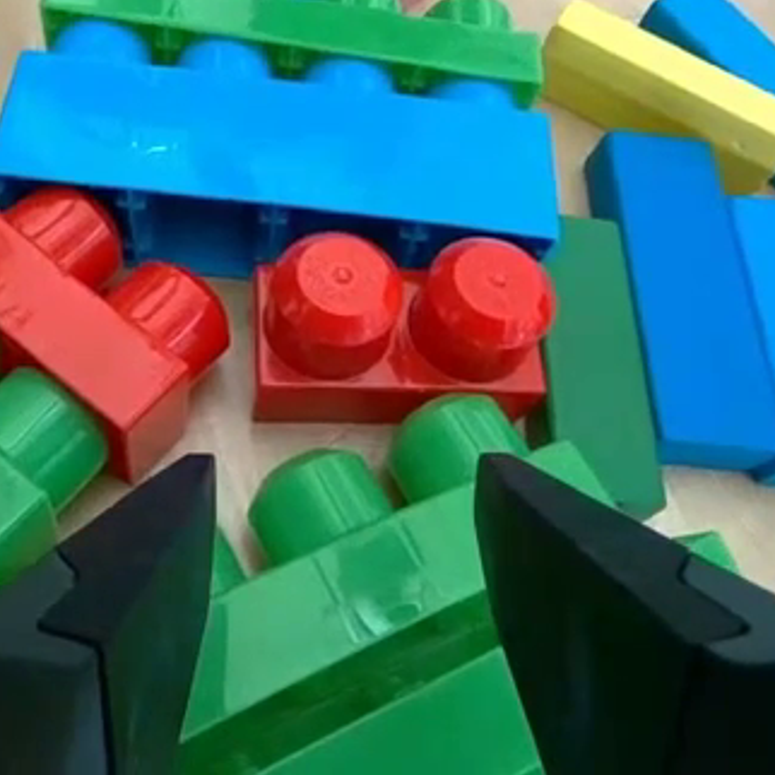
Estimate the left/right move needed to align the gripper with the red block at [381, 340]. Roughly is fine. 1 cm right
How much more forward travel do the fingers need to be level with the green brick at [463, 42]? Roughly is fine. 12 cm
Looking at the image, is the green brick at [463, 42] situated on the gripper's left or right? Right
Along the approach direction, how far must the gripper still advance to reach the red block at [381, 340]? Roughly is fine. 5 cm
